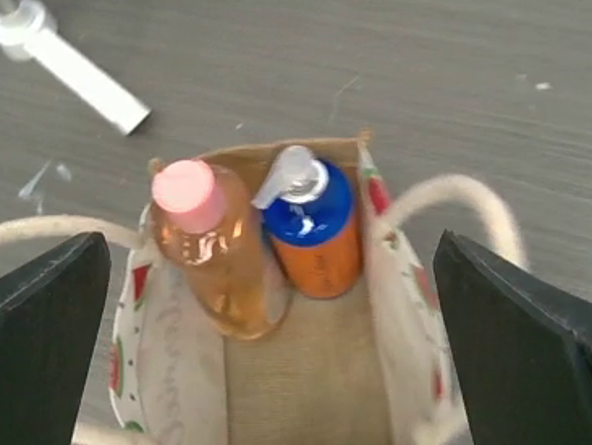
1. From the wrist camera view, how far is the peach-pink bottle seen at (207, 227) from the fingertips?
Approx. 18.1 cm
